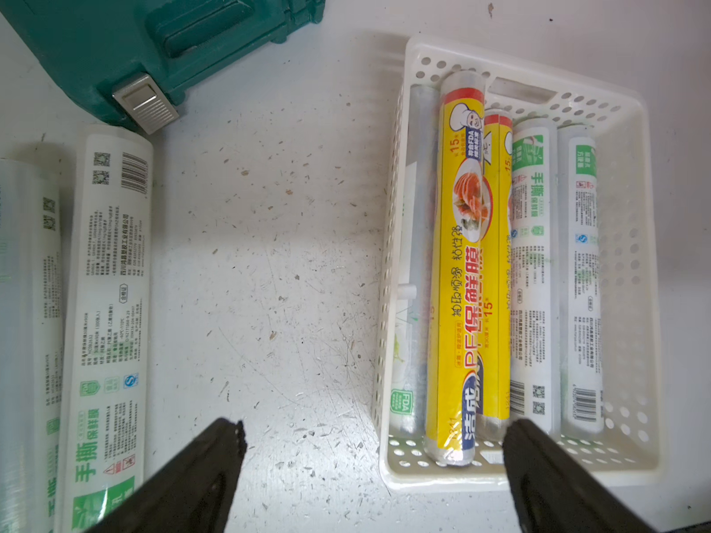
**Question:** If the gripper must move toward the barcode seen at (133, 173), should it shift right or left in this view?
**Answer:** left

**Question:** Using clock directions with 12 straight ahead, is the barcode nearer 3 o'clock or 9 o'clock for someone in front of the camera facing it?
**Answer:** 3 o'clock

